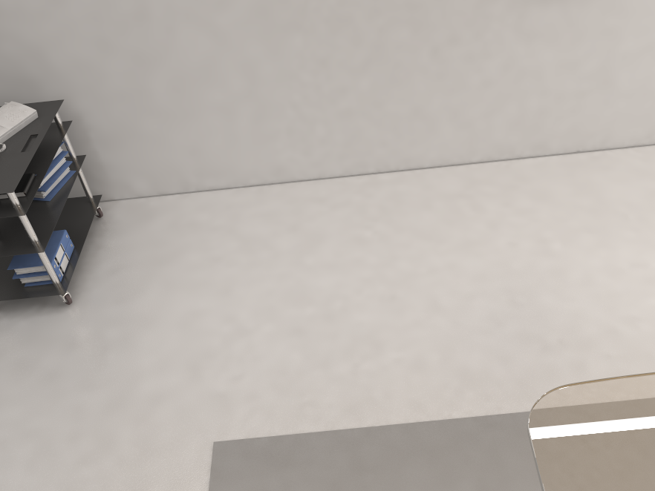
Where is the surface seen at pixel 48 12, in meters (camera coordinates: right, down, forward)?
(-1.61, -1.35, 3.88)

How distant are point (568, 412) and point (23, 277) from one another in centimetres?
308

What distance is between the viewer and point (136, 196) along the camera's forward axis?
4.73 m

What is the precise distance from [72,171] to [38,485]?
1.98 metres

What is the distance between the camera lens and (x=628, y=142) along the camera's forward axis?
460 centimetres

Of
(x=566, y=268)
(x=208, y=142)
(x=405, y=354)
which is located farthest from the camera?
(x=208, y=142)

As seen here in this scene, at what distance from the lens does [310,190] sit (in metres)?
4.60

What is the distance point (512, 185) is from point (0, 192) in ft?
10.1

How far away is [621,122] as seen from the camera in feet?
14.7

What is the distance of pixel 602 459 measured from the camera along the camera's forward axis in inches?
81.0

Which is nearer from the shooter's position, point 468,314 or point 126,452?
point 126,452

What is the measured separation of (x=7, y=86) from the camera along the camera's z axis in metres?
4.16

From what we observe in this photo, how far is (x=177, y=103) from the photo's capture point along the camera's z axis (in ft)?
14.0

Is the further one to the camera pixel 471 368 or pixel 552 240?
pixel 552 240

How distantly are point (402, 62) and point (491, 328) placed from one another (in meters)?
1.77

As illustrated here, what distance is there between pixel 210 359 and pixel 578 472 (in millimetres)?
2037

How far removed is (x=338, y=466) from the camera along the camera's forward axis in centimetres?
293

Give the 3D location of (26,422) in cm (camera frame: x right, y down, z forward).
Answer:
(-151, 89, 330)

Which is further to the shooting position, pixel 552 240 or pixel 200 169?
pixel 200 169

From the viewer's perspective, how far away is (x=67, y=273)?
3.95 m

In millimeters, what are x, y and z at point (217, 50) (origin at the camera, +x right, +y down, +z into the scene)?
(-667, -1192, 4057)

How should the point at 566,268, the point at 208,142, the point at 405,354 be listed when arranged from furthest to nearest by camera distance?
1. the point at 208,142
2. the point at 566,268
3. the point at 405,354

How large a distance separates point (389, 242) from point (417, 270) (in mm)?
314
